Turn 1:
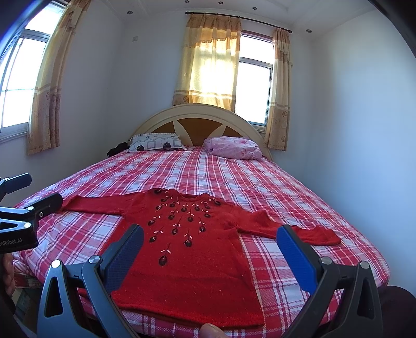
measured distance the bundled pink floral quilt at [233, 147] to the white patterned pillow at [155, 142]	2.6 feet
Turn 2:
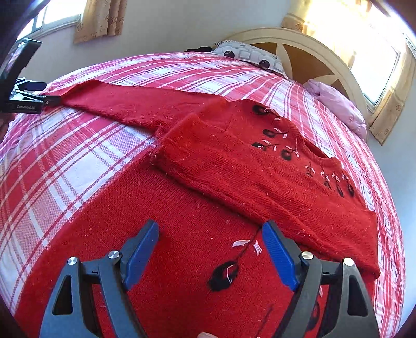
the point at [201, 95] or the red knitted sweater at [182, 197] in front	the red knitted sweater at [182, 197]
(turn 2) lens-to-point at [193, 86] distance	1.1 feet
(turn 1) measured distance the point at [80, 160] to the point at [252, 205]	6.6 feet
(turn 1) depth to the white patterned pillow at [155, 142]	5.0 feet
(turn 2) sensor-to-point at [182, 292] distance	0.3 feet
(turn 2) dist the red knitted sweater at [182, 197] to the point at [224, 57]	3.7 feet
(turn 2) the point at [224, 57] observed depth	2.8 feet
